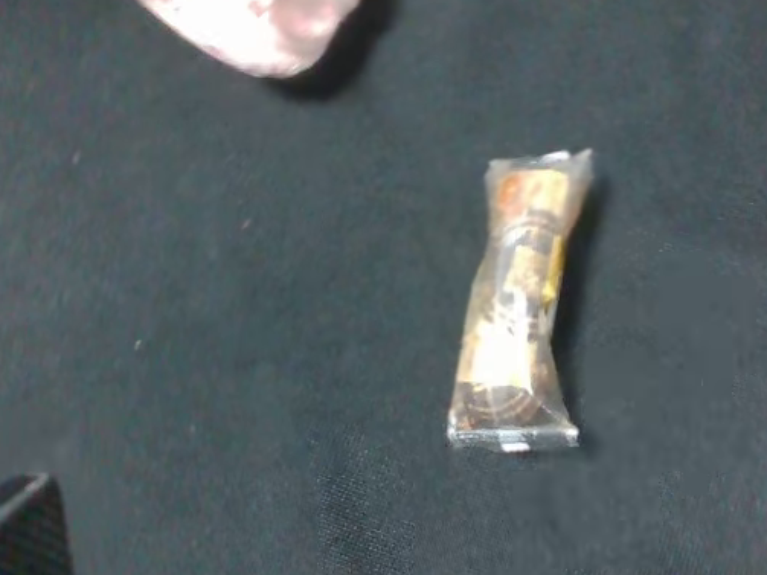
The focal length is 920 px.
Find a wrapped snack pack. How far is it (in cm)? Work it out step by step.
Position in the image: (520, 302)
Endpoints: (511, 452), (527, 158)
Apparent size = √((527 - 511)² + (452 - 158)²) = 294 px
Actual size ≈ 12.9 cm
Distance = focal length · actual size / apparent size = 920 · 12.9 / 294 = 40.4 cm
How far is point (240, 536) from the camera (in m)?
0.396
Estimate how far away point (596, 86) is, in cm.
44.4
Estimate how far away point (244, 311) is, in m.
0.423
